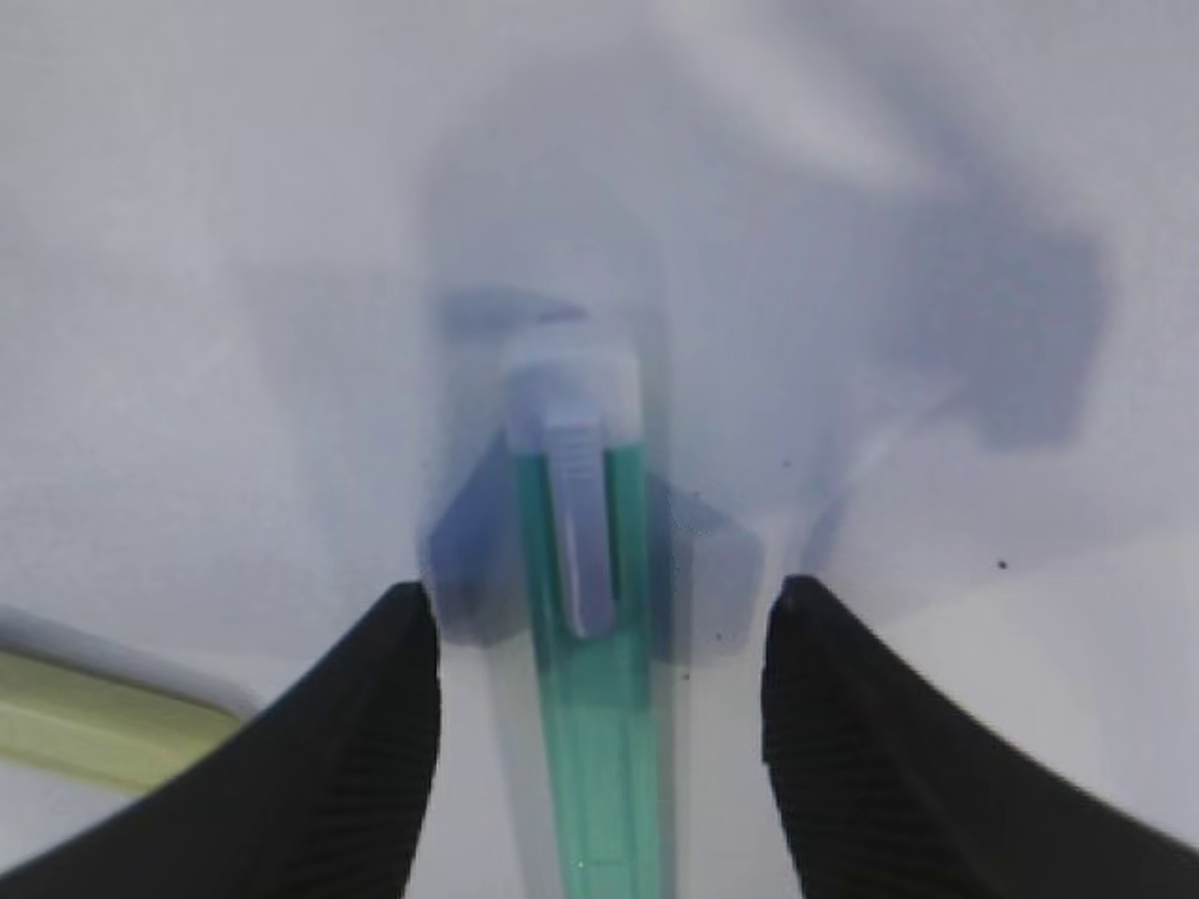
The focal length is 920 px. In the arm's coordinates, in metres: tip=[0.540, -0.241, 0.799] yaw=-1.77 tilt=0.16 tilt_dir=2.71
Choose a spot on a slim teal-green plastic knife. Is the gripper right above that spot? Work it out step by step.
Slim teal-green plastic knife: pixel (596, 656)
Spot straight below the gripper: (594, 607)
Error right in the image ≈ 0.000 m
Error up in the image ≈ -0.001 m
Image right, in the arm's axes = (cos(yaw), sin(yaw)) = (cos(-1.77), sin(-1.77)) = (-0.198, -0.980)
Image up, in the arm's axes = (-sin(yaw), cos(yaw)) = (0.980, -0.198)
Move = error right × image right + error up × image up = 0.000 × (-0.198, -0.980) + (-0.001) × (0.980, -0.198) = (-0.001, 0.000) m
New position = tip + move = (0.540, -0.241) + (-0.001, 0.000) = (0.539, -0.241) m
Length of the move = √((-0.001)² + 0.000²) = 0.001 m
Lined up (within 0.02 m)? 0.001 < 0.02, so yes
